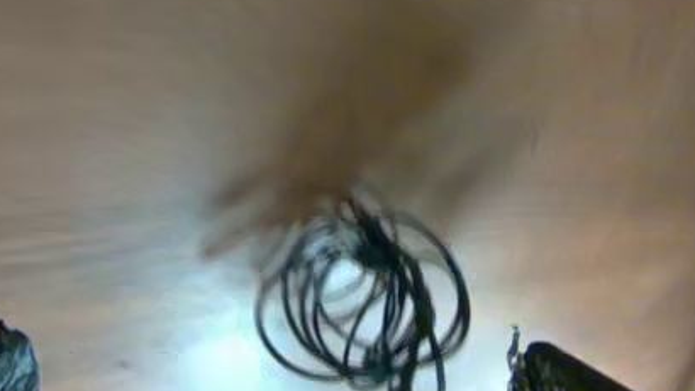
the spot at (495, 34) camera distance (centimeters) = 35.6
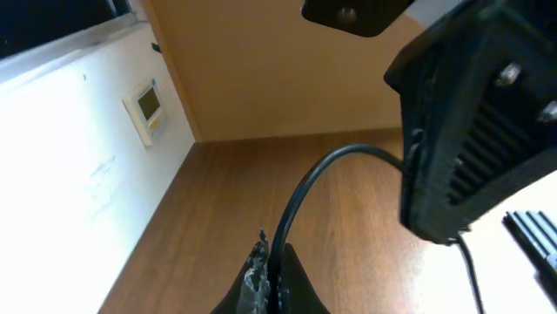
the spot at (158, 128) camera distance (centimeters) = 70.2
